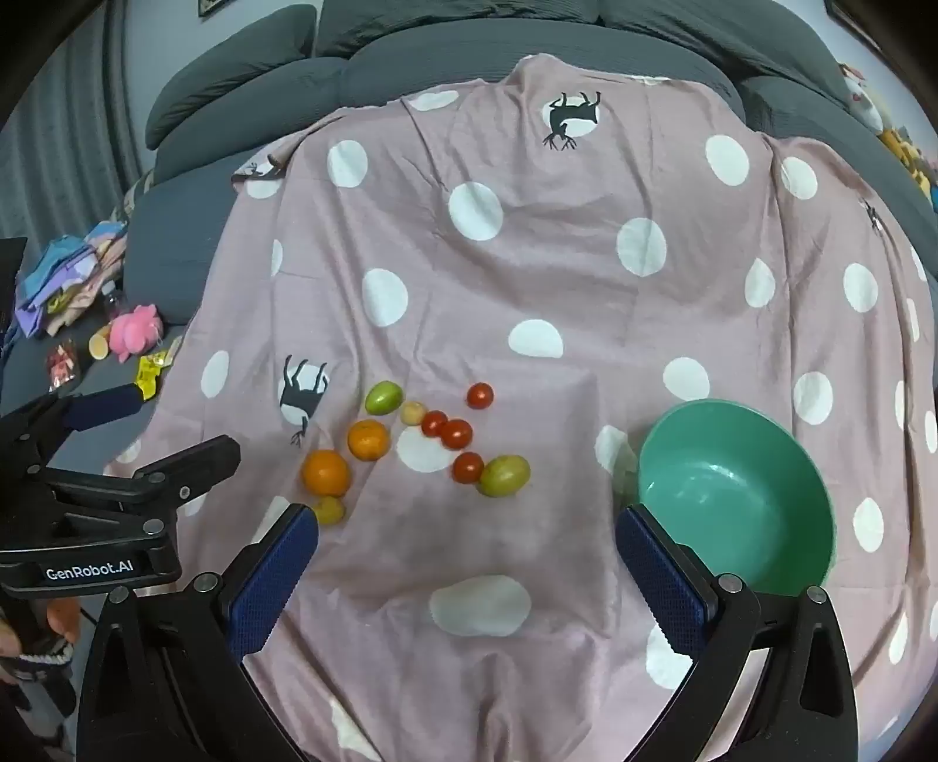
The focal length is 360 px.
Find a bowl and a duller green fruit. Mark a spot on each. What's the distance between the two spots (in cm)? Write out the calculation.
Bowl: pixel (727, 482), depth: about 28.7 cm
Duller green fruit: pixel (506, 475), depth: about 29.7 cm
Offset in the image plane: about 23.0 cm
Depth offset = 29.7 - 28.7 = 1.0 cm
Total distance = sqrt(offset in the image plane^2 + depth offset^2) = sqrt(23.0^2 + 1.0^2) = 23.0 cm
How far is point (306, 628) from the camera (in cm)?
21.5
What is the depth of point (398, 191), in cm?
38.6
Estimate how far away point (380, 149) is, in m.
0.365
